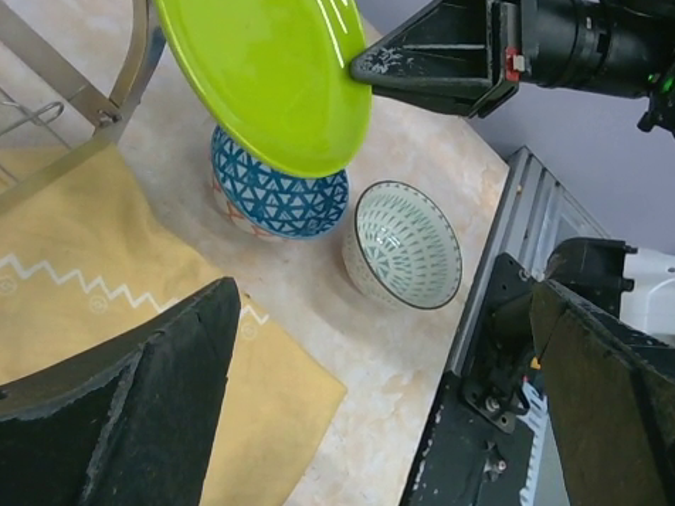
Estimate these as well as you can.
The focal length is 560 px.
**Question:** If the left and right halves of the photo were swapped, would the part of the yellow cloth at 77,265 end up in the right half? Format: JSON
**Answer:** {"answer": "yes"}

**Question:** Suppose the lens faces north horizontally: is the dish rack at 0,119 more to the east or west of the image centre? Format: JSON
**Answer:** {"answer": "west"}

